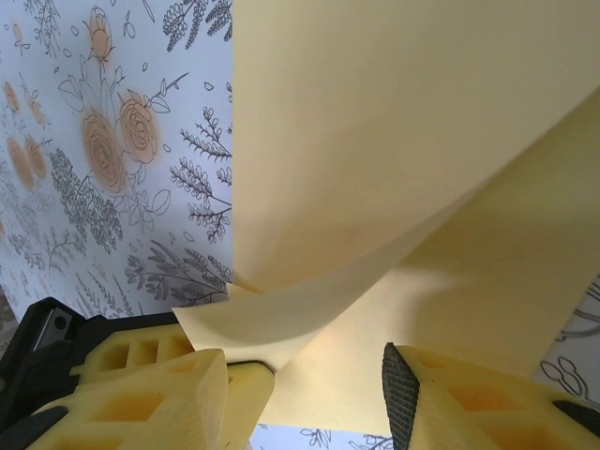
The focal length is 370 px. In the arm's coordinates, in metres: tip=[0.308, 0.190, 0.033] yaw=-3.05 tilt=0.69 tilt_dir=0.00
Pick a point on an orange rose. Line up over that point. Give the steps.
Orange rose: at (103, 150)
Going straight down, the gripper lands at: (354, 321)
Error right in the image ≈ -0.142 m
Error up in the image ≈ 0.037 m
Image right, in the arm's axes = (cos(yaw), sin(yaw)) = (cos(-3.05), sin(-3.05)) = (-0.996, -0.091)
Image up, in the arm's axes = (-sin(yaw), cos(yaw)) = (0.091, -0.996)
Move = error right * image right + error up * image up = -0.142 * (-0.996, -0.091) + 0.037 * (0.091, -0.996) = (0.145, -0.024) m
New position = tip + move = (0.308, 0.190) + (0.145, -0.024) = (0.453, 0.166) m
Length of the move = sqrt(0.145^2 + (-0.024)^2) = 0.147 m
Lined up to begin with (within 0.02 m)? 0.147 >= 0.02, so no
